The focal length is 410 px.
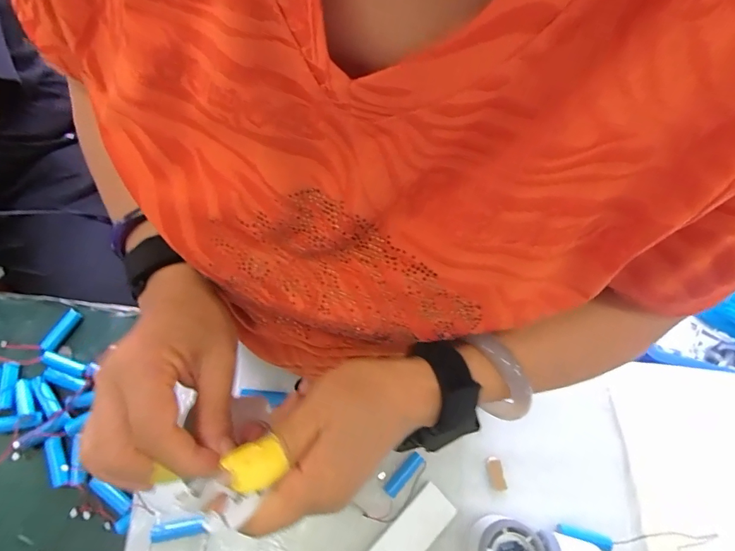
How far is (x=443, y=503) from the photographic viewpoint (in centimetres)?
41.1

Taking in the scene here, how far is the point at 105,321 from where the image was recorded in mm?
479

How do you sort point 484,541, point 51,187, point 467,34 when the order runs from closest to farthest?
point 467,34, point 484,541, point 51,187

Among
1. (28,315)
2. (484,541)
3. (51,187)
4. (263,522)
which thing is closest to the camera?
(263,522)

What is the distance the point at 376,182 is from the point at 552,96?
7.6 cm

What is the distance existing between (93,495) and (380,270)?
400 mm

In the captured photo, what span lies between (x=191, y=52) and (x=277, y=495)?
21.2 cm

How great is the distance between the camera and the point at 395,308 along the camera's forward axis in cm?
22.4

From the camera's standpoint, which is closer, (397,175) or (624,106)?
(624,106)

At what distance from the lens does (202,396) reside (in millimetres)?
229

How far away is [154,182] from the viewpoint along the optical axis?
0.214 meters

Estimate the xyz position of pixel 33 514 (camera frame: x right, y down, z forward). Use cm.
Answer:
(-33.1, 23.7, 40.6)

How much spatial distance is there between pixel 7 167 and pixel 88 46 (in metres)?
0.641

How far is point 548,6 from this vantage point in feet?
0.416

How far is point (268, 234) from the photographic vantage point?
0.732 ft

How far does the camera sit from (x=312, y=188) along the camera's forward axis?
7.94 inches

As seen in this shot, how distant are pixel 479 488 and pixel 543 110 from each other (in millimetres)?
394

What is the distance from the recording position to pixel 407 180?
176 millimetres

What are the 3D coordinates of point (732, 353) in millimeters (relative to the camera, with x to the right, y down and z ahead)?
(626, 134, 702)

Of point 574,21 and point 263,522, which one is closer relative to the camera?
point 574,21

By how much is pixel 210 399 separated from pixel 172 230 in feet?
0.316

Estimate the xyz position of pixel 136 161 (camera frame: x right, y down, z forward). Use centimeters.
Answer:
(-12.0, -5.9, 21.2)

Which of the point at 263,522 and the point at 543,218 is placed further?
the point at 263,522
